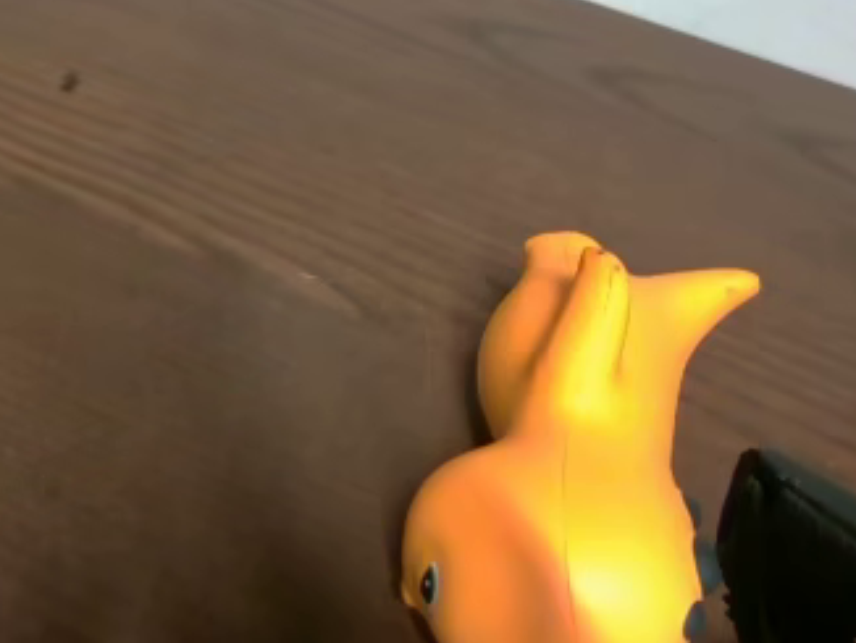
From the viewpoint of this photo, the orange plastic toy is 18.4 cm away.
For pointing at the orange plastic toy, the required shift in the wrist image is down.
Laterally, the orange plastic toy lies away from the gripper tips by 5.4 cm to the right.
